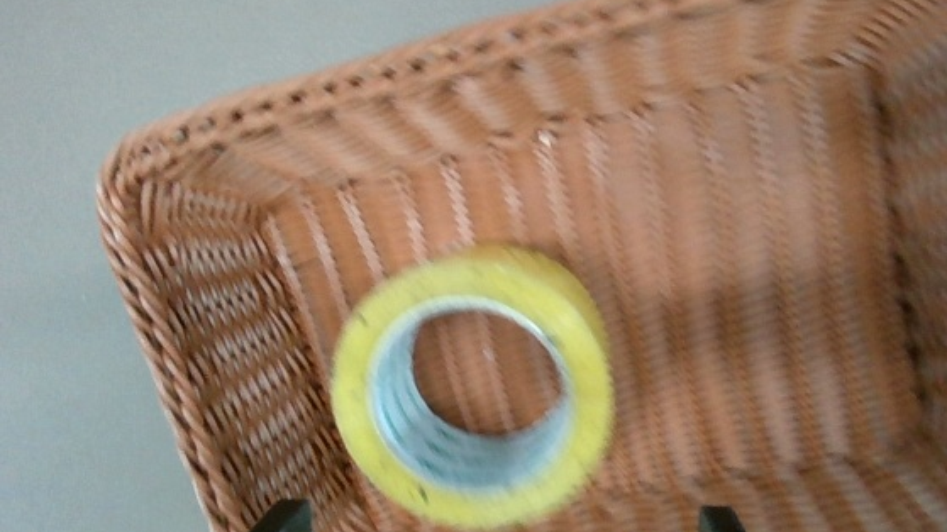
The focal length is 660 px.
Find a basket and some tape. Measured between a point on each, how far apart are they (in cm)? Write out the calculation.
Basket: pixel (171, 305), depth ≈ 26.7 cm
Tape: pixel (483, 504), depth ≈ 26.8 cm
Offset across the image ≈ 15.1 cm
Depth offset = 26.8 − 26.7 = 0.1 cm
Distance = √(offset across the image² + depth offset²) = √(15.1² + 0.1²) = 15.1 cm
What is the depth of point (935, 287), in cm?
26.4
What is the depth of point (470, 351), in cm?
31.2
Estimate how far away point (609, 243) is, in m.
0.29
